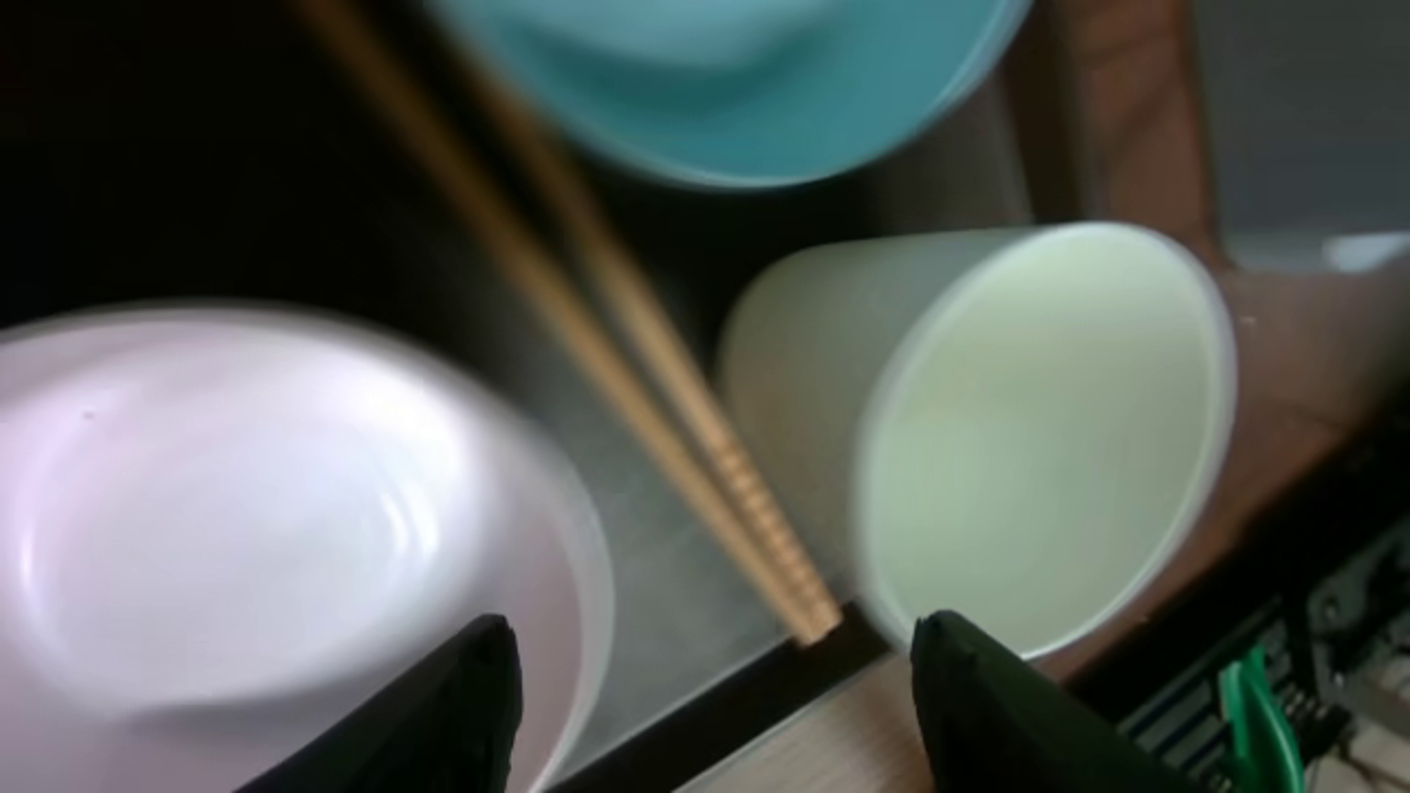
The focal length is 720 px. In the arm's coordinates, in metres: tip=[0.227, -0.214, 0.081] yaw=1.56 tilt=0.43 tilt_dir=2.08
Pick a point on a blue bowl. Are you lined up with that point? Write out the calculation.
Blue bowl: pixel (772, 124)
Where the gripper would land: (571, 451)
Offset right in the picture ≈ 0.037 m
Offset up in the picture ≈ 0.073 m
Picture right, in the arm's axes = (cos(yaw), sin(yaw)) = (cos(1.56), sin(1.56)) = (0.011, 1.000)
Picture up, in the arm's axes = (-sin(yaw), cos(yaw)) = (-1.000, 0.011)
Move = offset right * picture right + offset up * picture up = 0.037 * (0.011, 1.000) + 0.073 * (-1.000, 0.011) = (-0.073, 0.038) m
Goal = tip + move = (0.227, -0.214) + (-0.073, 0.038) = (0.154, -0.176) m
Length of the move = sqrt((-0.073)^2 + 0.038^2) = 0.082 m
Lined up (within 0.02 m)? 0.082 >= 0.02, so no
